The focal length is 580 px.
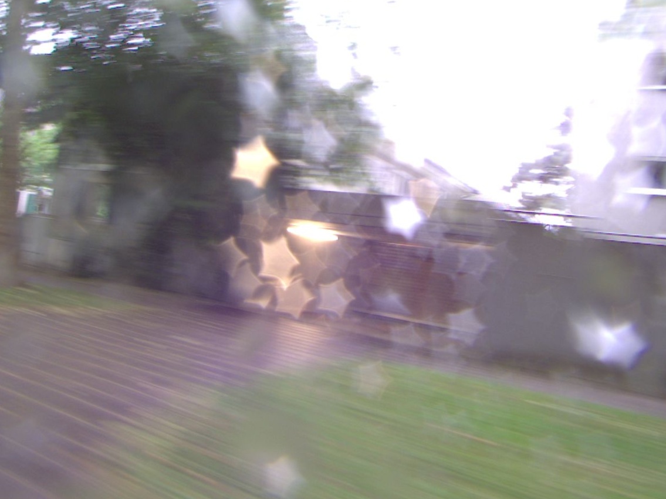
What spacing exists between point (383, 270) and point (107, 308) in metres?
10.7

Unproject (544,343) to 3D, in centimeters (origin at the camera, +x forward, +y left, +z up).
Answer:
(979, -363, -155)

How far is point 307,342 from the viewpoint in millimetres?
9729

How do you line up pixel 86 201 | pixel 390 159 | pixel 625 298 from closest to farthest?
pixel 625 298 → pixel 86 201 → pixel 390 159

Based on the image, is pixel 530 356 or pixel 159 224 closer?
pixel 530 356

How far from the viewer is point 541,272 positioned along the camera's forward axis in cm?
991

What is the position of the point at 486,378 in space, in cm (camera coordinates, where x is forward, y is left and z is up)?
(791, -212, -171)

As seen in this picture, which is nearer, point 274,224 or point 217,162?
point 274,224

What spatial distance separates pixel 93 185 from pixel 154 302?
1187 centimetres

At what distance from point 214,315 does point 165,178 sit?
4.20 m

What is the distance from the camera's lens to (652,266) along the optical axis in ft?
33.9

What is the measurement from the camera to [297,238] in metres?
15.3

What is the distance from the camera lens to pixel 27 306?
916 cm

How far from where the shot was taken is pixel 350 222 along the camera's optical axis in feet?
39.5

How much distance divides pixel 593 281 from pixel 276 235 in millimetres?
7687

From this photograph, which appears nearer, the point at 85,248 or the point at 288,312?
the point at 288,312

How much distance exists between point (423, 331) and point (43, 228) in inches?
448

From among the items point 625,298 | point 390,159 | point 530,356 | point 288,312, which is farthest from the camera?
point 390,159

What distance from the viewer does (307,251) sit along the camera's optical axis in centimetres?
1567

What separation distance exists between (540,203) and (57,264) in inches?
1205

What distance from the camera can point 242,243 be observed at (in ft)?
44.4

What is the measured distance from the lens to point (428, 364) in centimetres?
904

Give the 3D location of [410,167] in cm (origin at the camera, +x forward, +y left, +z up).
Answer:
(2712, -366, 369)
